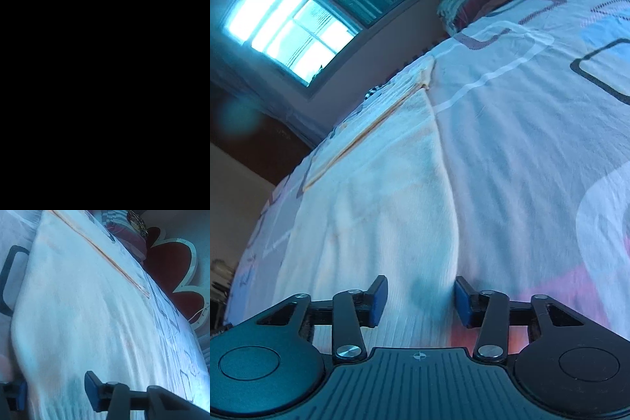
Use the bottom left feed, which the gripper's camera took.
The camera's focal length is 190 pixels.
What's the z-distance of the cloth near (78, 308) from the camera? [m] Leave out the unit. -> 0.236
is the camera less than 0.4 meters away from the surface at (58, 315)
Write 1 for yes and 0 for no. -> 1
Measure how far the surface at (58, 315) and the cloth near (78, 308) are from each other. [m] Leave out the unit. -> 0.044
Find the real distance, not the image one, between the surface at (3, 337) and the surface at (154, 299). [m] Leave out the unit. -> 0.605
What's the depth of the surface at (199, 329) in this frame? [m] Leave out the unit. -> 1.324
